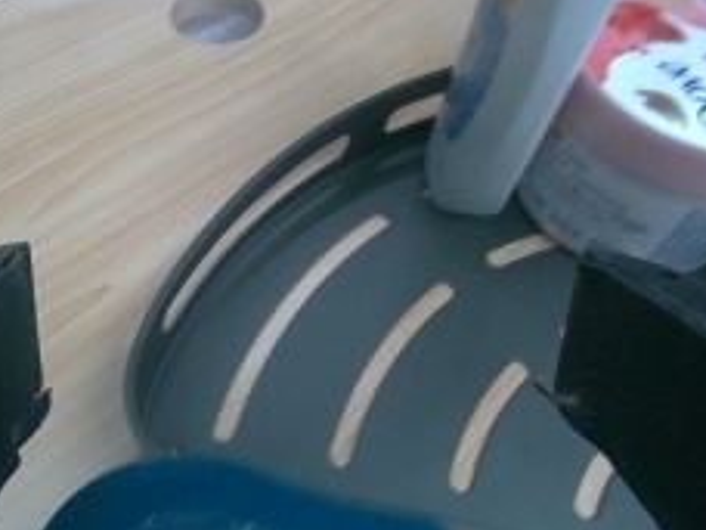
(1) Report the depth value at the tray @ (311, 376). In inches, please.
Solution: 9.7 inches
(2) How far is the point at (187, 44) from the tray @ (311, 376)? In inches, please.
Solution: 7.5 inches
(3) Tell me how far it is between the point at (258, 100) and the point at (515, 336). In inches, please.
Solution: 6.2 inches
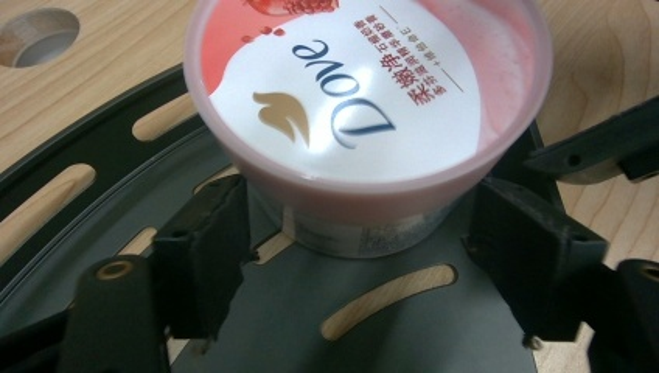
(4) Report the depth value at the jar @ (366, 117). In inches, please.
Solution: 2.6 inches
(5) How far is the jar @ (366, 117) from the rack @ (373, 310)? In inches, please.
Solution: 3.4 inches
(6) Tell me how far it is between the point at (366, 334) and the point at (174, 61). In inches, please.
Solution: 6.8 inches
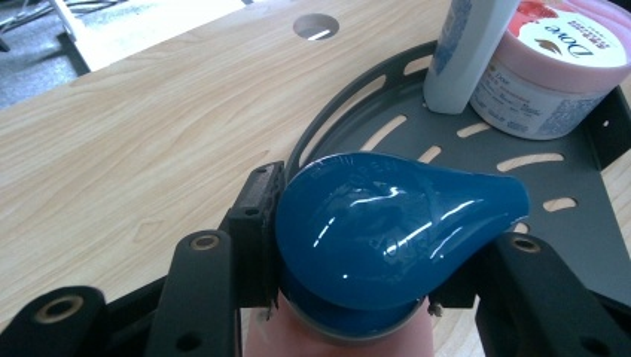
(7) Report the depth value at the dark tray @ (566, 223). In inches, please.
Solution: 8.6 inches
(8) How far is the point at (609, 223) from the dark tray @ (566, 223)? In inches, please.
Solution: 1.1 inches
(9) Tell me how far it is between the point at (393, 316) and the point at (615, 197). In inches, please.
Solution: 9.8 inches
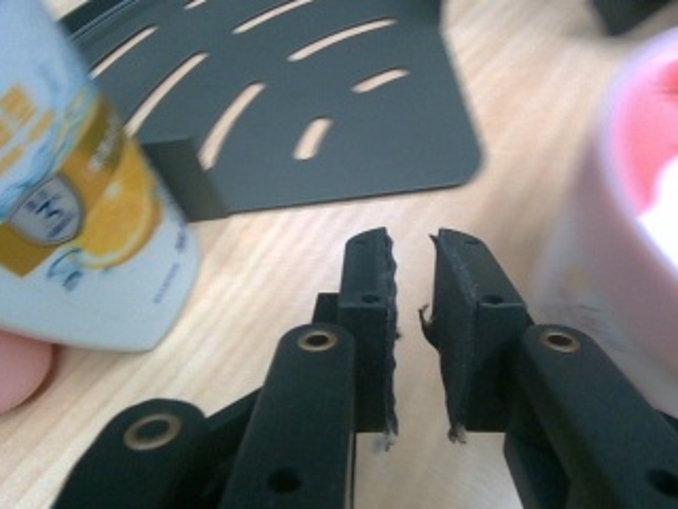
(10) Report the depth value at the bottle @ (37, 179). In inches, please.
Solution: 3.9 inches
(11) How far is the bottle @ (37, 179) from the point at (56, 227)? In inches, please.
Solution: 0.5 inches
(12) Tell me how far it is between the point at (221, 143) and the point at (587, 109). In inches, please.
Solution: 6.1 inches
